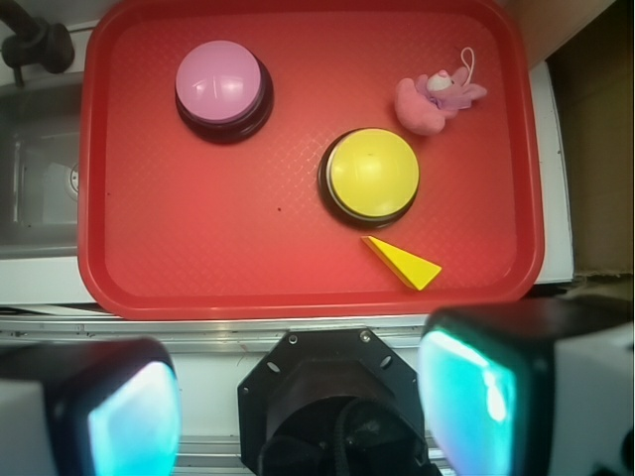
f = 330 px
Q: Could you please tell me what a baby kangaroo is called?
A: A baby kangaroo is called a joey.
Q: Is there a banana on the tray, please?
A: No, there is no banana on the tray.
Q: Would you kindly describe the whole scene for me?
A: A red tray with rounded corners holds a few small objects, including round push-button-like items, a plush toy and a wedge-shaped piece. To the left is part of a toy-like or real grey sink with a dark tap, and brown surfaces can be seen on the right. Dark gripper parts with glowing bluish-green surfaces appear at the bottom.
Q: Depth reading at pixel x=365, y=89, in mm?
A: 298
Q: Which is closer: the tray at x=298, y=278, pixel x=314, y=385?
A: pixel x=314, y=385
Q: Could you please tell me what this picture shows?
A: It shows a red tray holding two round dome-topped buttons, a small pink plush toy and a yellow wedge, with a gripper at the bottom of the view.
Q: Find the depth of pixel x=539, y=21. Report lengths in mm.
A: 265
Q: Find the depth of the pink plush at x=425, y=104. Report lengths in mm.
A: 270
